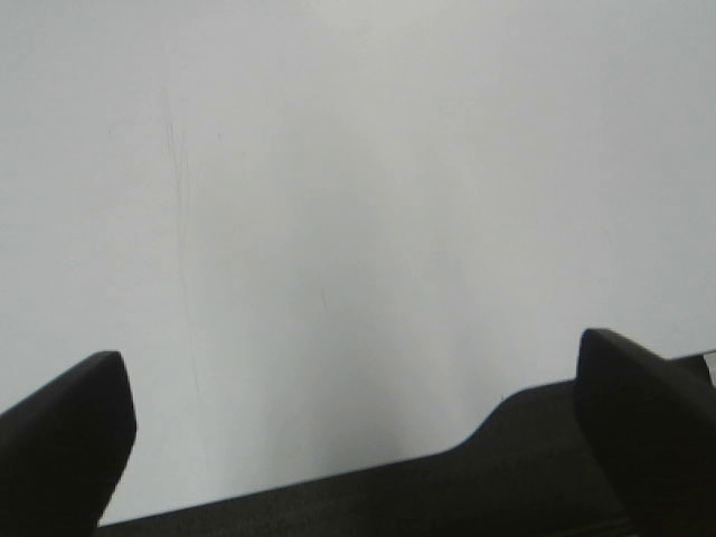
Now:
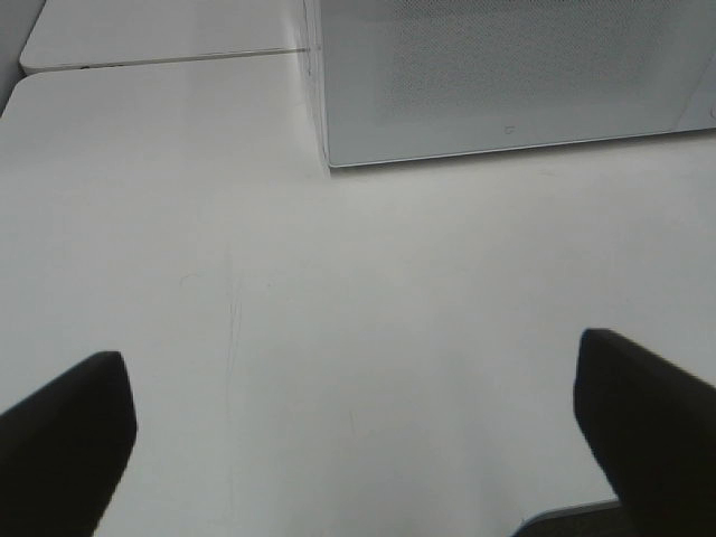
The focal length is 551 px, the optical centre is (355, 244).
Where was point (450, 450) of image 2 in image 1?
[431, 325]
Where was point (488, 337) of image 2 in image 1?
[478, 195]
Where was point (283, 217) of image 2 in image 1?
[228, 36]
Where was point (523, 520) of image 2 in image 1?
[502, 397]
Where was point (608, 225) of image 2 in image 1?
[626, 48]
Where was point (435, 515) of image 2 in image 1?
[415, 392]
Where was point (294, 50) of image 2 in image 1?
out of view
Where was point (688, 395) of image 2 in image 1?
on the gripper
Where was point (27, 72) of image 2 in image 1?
out of view
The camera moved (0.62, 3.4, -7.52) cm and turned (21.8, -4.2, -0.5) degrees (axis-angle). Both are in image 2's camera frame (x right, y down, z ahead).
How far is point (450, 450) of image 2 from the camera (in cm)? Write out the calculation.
In image 1: (431, 325)
Lens distortion: small
Without the rotation = (431, 325) rotated by (-21.8, 4.2, 0.5) degrees = (486, 568)
Shift in y = 568 - 450 = 118 px
Pixels from centre = 568 - 244 = 324 px
Depth = (focal length · move down - pixels from centre · move ahead) / shift = (551 · 3.4 - 324 · (-7.52)) / 118 = (1873.4 - (-2436.48)) / 118 = 4309.88 / 118 = 36.5 cm
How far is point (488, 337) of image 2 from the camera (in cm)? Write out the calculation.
In image 1: (478, 195)
Lens distortion: small
Without the rotation = (478, 195) rotated by (-21.8, 4.2, 0.5) degrees = (527, 412)
Shift in y = 412 - 337 = 75 px
Pixels from centre = 412 - 244 = 168 px
Depth = (focal length · move down - pixels from centre · move ahead) / shift = (551 · 3.4 - 168 · (-7.52)) / 75 = (1873.4 - (-1263.36)) / 75 = 3136.76 / 75 = 41.8 cm
